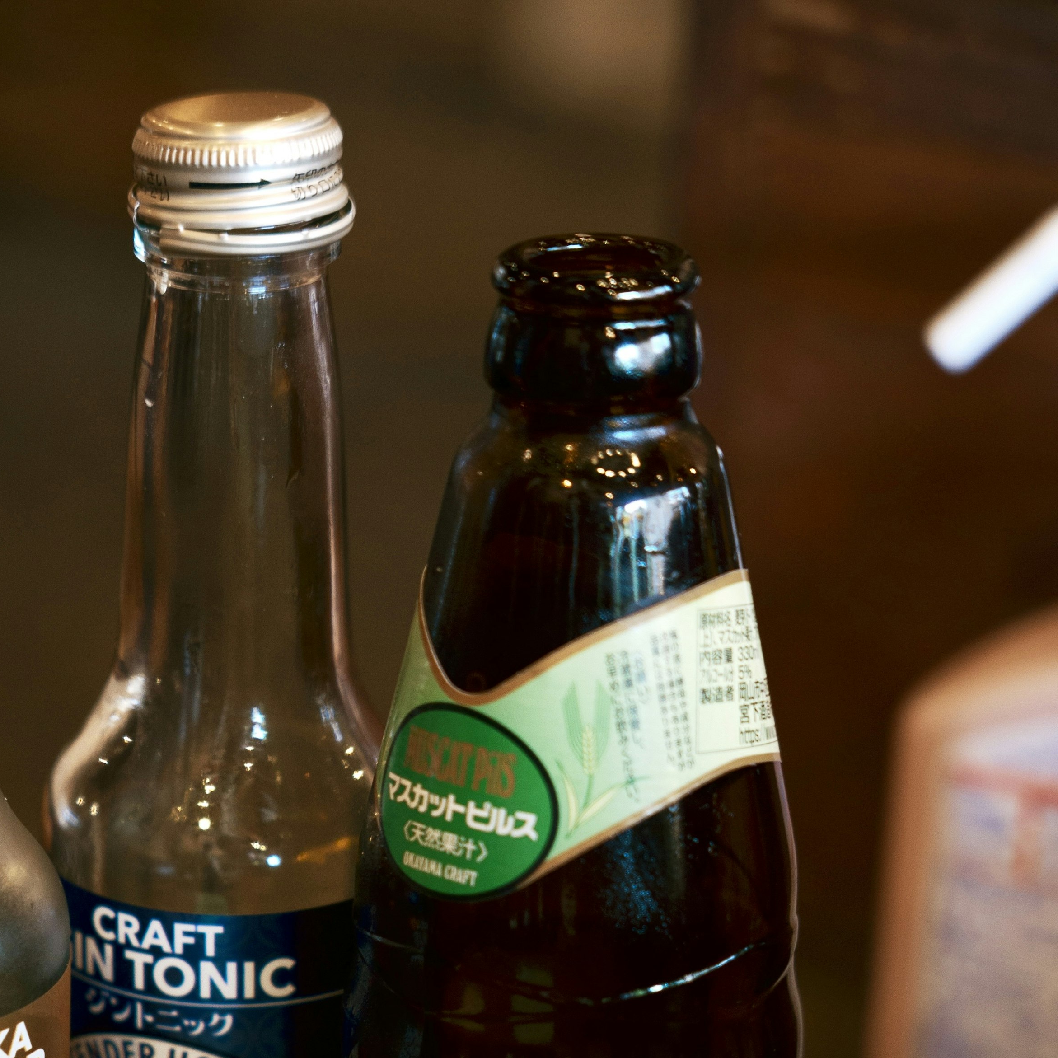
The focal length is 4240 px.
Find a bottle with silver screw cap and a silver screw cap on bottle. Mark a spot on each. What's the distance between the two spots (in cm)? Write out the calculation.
Bottle with silver screw cap: at (213, 854), depth ≈ 64.8 cm
Silver screw cap on bottle: at (240, 174), depth ≈ 60.0 cm
Gap across the image ≈ 9.3 cm
Depth gap = 64.8 − 60.0 = 4.8 cm
Total distance = √(gap across the image² + depth gap²) = √(9.3² + 4.8²) = 10.5 cm
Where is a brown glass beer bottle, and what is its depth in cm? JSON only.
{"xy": [567, 1038], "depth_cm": 60.1}
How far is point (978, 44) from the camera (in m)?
0.864
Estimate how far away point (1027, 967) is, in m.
0.818
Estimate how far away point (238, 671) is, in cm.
64.7
